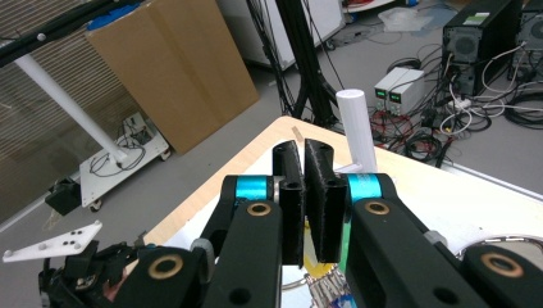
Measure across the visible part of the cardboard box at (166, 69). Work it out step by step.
True span ≈ 69.5 cm
Edge pixels: (132, 95), (225, 27)
Apparent span = sqrt((225 - 132)^2 + (95 - 27)^2) = 115 px
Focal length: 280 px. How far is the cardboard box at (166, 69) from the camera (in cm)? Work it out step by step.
Depth = focal length * true span / apparent span = 280 * 69.5 / 115 = 169.2 cm
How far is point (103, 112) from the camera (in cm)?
209.4
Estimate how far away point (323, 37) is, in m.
2.185
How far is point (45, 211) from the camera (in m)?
2.031
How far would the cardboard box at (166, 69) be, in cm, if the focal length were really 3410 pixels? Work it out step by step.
Depth = focal length * true span / apparent span = 3410 * 69.5 / 115 = 2060.8 cm
